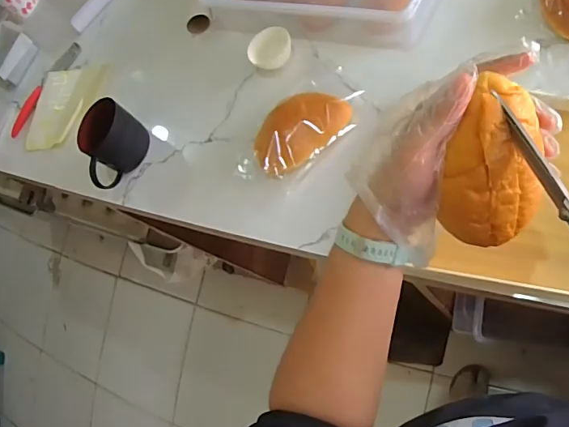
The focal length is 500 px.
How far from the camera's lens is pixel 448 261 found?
19.54 inches

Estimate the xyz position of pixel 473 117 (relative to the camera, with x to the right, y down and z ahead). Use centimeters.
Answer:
(10.9, -5.8, 27.6)

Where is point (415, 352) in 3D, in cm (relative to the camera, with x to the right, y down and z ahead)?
(25.7, 28.2, 96.4)

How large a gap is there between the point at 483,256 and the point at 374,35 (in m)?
0.326

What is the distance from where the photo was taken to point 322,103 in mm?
603

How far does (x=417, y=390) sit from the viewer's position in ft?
4.055

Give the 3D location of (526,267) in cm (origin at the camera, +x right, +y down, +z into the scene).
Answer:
(24.6, 5.6, 46.6)

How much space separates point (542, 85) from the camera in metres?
0.517

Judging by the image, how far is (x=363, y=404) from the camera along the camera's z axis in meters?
0.375

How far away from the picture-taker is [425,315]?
43.67 inches

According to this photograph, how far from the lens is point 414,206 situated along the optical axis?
1.057 ft

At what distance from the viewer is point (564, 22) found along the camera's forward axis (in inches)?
20.19

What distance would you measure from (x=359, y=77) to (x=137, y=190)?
363mm

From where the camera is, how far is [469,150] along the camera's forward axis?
285 millimetres
